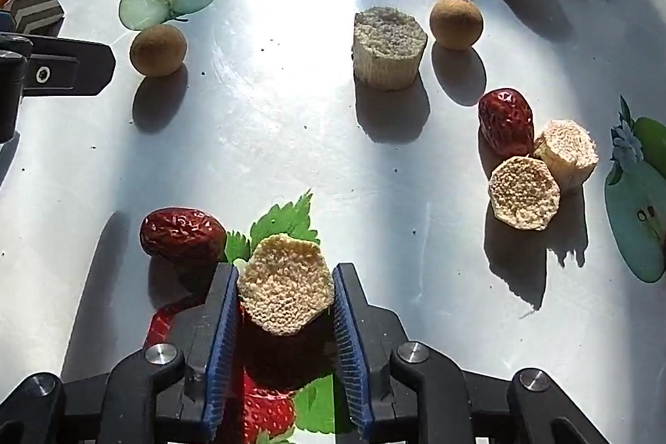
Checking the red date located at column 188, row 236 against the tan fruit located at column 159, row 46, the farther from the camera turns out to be the tan fruit.
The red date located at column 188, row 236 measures 2 centimetres across.
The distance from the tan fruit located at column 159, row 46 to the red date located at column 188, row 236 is 8 centimetres.
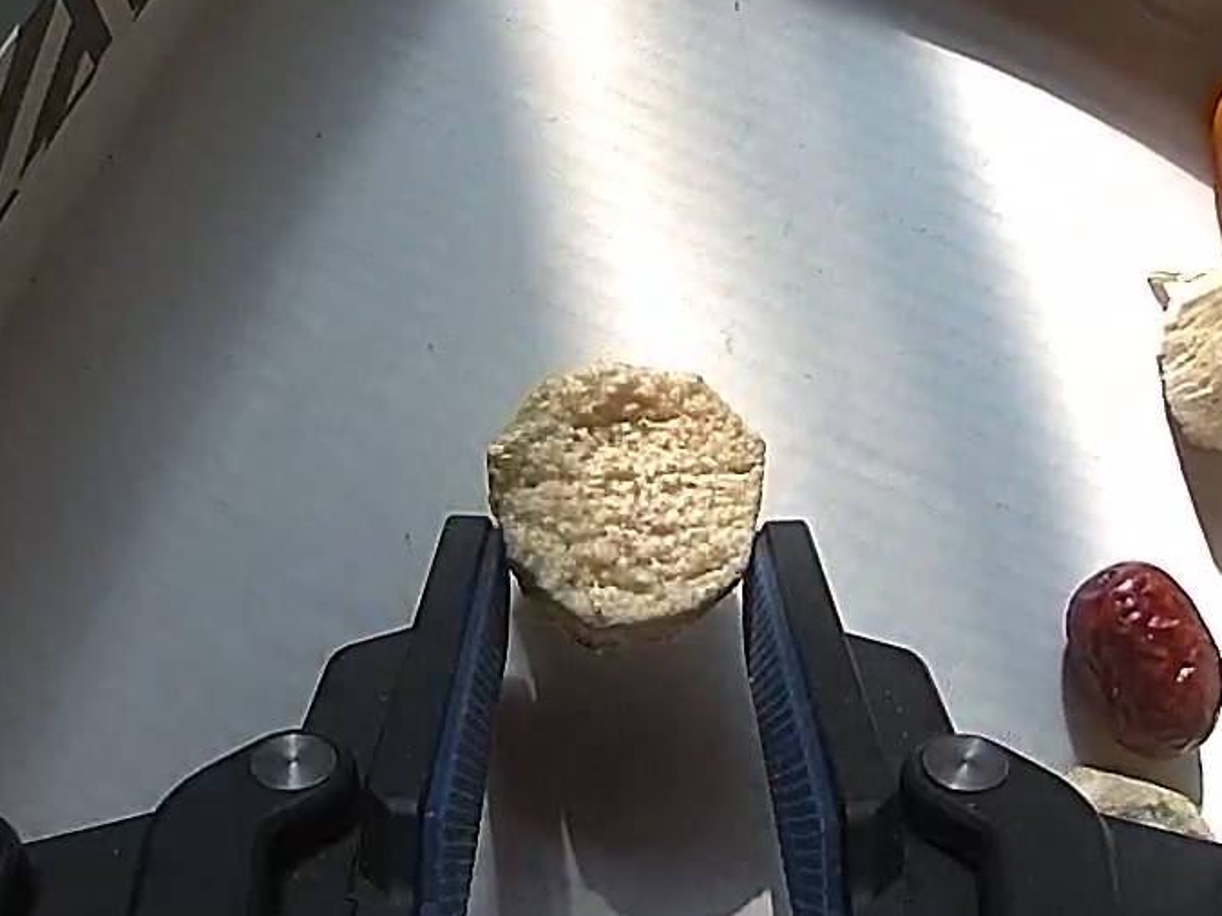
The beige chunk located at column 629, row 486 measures 3 centimetres across.
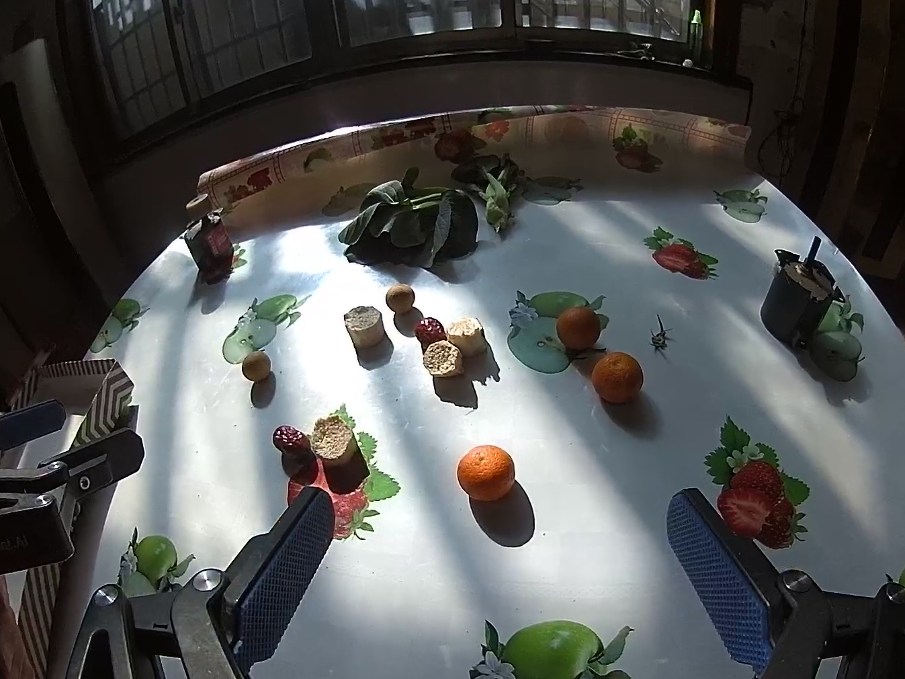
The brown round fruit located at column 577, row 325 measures 3 centimetres across.
